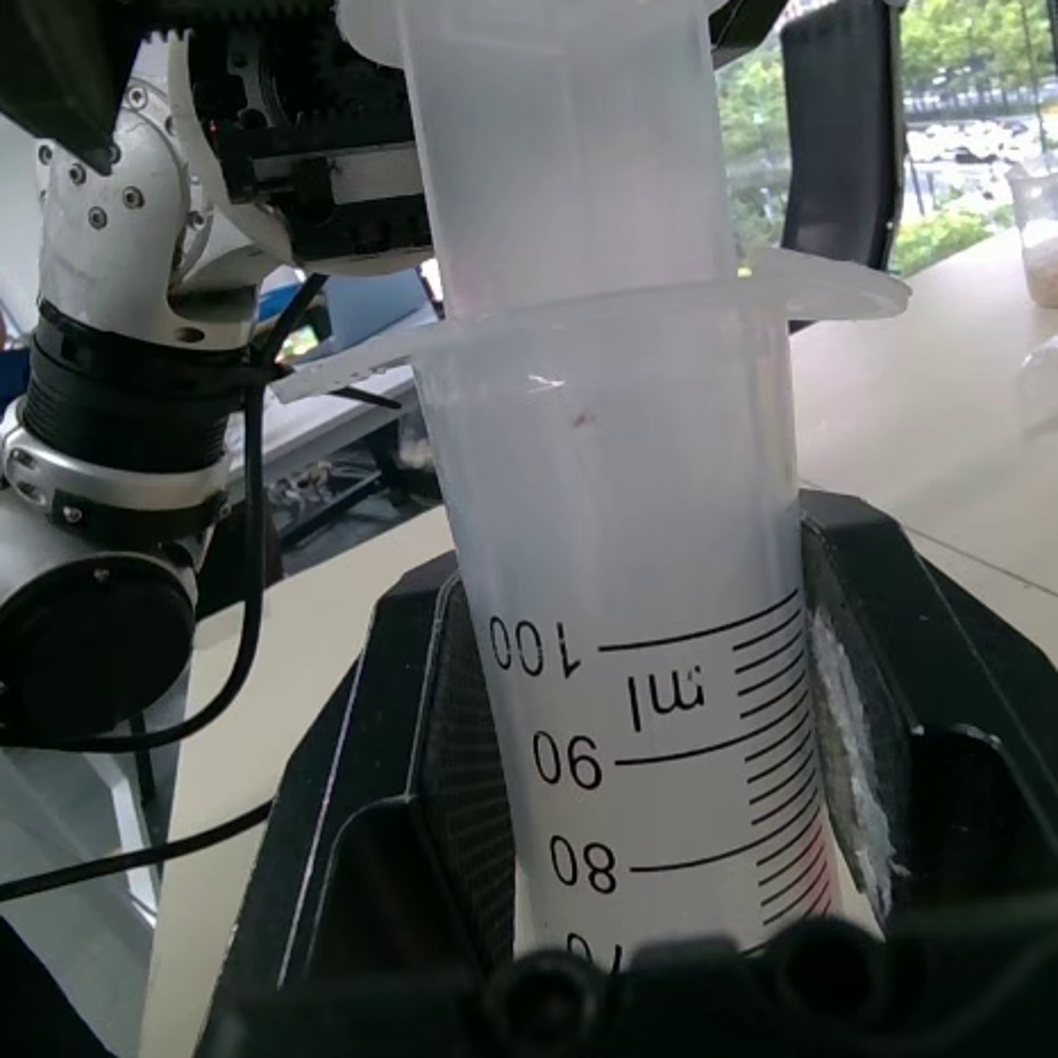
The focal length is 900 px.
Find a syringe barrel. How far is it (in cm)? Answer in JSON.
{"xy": [559, 82], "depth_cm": 7.2}
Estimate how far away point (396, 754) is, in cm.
6.4
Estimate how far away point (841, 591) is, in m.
0.072
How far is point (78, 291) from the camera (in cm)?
23.1
